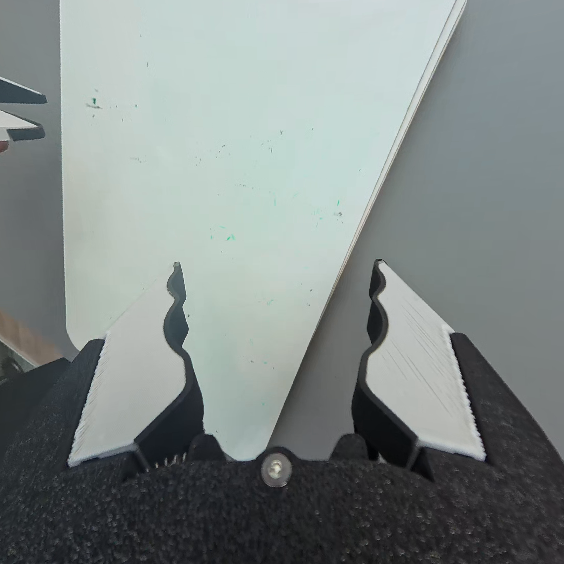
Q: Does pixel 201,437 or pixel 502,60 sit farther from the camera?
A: pixel 502,60
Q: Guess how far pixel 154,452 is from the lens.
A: 6.2 cm
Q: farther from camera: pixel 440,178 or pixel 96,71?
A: pixel 96,71
